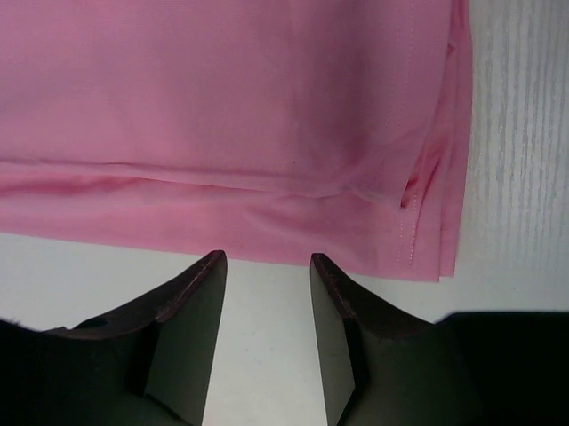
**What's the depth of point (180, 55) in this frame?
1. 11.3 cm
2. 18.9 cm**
2. 18.9 cm

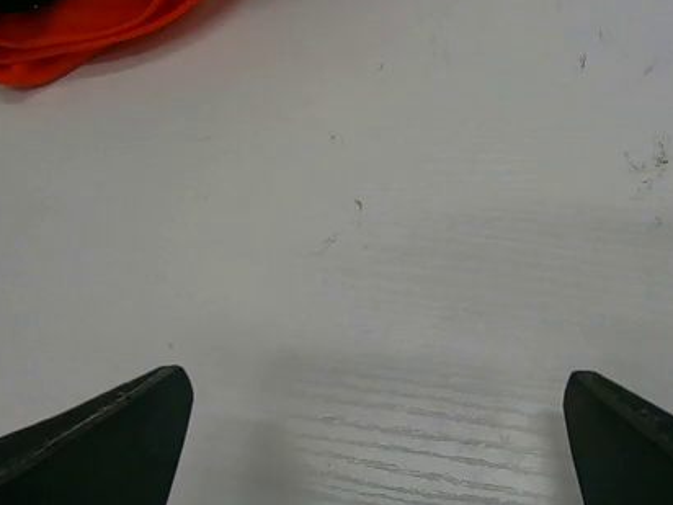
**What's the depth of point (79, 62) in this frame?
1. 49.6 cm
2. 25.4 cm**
2. 25.4 cm

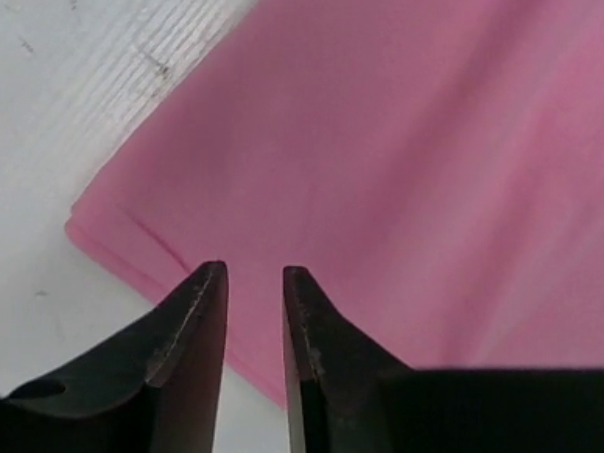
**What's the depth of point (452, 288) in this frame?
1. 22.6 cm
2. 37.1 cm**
1. 22.6 cm

